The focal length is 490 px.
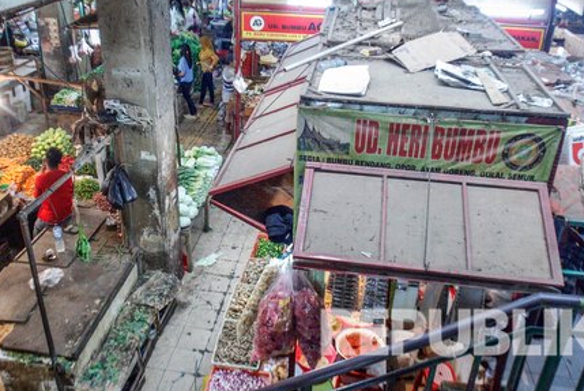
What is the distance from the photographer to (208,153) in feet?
38.8

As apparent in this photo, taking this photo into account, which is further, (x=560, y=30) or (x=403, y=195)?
(x=560, y=30)

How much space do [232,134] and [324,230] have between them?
10.0 m

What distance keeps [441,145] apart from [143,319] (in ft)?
16.1

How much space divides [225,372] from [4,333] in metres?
3.89

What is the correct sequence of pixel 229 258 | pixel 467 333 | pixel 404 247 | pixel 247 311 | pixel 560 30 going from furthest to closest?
1. pixel 560 30
2. pixel 229 258
3. pixel 247 311
4. pixel 404 247
5. pixel 467 333

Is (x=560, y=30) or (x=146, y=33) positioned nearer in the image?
(x=146, y=33)

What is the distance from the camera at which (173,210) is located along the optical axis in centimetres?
793

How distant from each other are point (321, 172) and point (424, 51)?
2.17 m

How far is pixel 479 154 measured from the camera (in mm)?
4510

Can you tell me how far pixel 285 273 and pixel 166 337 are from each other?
3365mm

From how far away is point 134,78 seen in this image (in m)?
6.43

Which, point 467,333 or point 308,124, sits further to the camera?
point 308,124

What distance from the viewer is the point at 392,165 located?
466cm

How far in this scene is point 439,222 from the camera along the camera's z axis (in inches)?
155

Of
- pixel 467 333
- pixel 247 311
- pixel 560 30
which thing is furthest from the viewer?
pixel 560 30

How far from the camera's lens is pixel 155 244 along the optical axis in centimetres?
775

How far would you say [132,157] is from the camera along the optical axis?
22.9ft

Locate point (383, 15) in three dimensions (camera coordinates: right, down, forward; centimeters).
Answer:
(137, -273, 723)

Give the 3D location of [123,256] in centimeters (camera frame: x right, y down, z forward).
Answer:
(-272, 95, 789)

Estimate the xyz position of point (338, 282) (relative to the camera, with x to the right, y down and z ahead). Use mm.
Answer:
(556, 1041, 6236)

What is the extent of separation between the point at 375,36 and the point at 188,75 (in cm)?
822

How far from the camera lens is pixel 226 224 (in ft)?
33.8
